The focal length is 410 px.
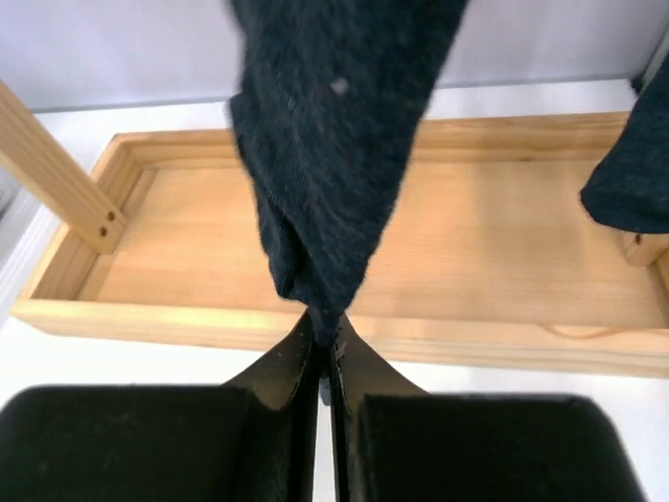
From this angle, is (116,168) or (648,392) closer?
(648,392)

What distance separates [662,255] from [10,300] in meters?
0.623

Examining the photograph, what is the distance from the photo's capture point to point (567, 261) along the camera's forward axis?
0.356 meters

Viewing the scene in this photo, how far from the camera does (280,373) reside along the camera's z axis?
0.281 ft

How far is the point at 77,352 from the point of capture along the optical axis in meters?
0.386

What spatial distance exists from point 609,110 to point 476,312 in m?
0.308

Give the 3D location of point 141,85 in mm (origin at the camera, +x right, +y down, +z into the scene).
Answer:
(-290, -255, 611)

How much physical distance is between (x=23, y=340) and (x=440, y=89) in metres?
0.551

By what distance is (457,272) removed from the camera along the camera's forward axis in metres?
0.368

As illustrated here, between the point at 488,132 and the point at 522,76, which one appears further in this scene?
the point at 522,76

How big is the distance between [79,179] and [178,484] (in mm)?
447

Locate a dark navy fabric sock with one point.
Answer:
(335,137)

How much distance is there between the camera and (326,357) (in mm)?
104

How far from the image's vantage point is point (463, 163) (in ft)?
1.435

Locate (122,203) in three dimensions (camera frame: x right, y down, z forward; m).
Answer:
(-0.248, -0.060, 0.477)

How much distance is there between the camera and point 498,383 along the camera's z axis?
0.313 metres

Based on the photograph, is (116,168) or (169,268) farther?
(116,168)

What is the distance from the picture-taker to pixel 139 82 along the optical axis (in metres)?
0.606
